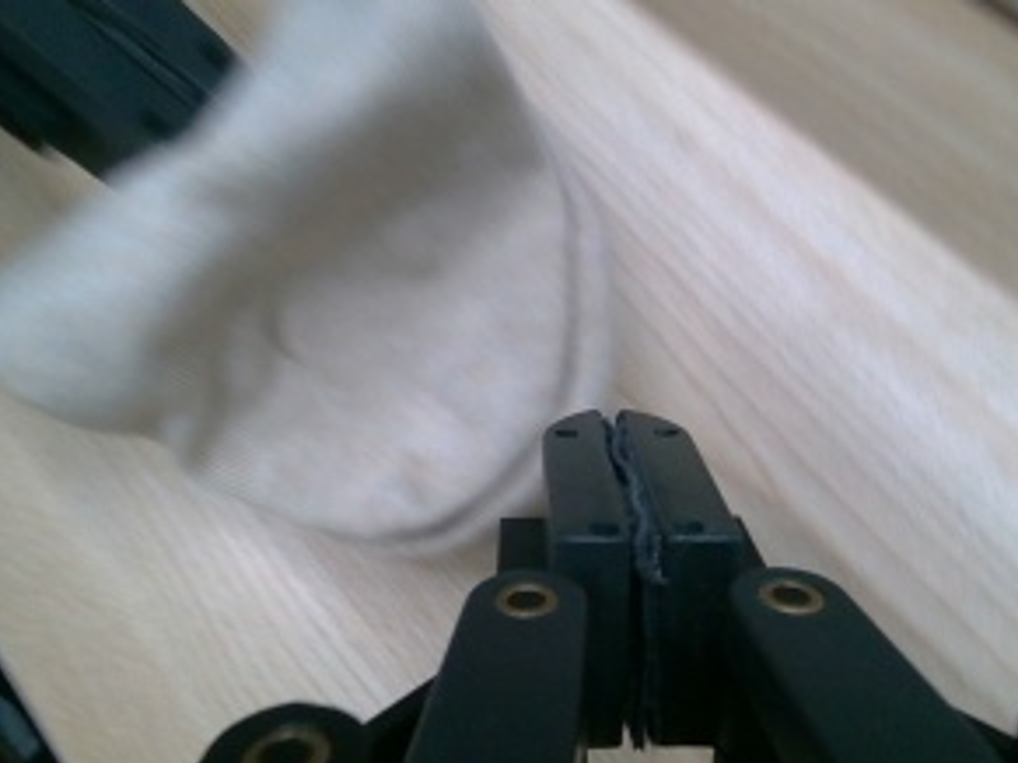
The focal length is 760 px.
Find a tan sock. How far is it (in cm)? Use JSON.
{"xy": [302, 372], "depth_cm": 12.1}
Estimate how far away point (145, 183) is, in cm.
10.5
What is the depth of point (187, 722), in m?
0.129
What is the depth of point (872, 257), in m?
0.138
